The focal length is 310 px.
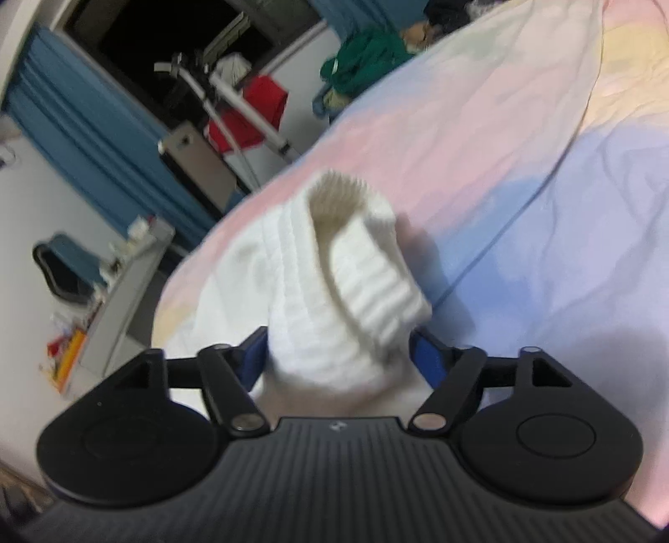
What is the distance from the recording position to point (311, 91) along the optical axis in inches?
58.32

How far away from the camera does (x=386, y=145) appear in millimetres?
392

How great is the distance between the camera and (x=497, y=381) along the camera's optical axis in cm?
8.1

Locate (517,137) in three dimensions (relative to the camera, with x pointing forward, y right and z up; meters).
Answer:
(0.249, 0.169, 0.119)

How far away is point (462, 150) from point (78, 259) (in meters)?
2.028

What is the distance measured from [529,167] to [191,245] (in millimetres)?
2052

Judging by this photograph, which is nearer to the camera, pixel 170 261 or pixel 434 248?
pixel 434 248

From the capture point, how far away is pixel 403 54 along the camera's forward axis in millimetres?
1037

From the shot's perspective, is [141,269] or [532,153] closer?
[532,153]

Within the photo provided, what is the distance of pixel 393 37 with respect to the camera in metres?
1.109

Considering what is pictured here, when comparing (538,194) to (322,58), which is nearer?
(538,194)

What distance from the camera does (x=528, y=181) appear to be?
0.703 ft

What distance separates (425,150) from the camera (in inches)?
13.08

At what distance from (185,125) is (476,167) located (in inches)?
47.41

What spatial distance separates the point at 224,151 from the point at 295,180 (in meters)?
0.936

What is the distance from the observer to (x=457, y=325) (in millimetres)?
188

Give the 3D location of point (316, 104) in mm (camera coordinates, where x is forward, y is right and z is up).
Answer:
(1344, -122, 744)
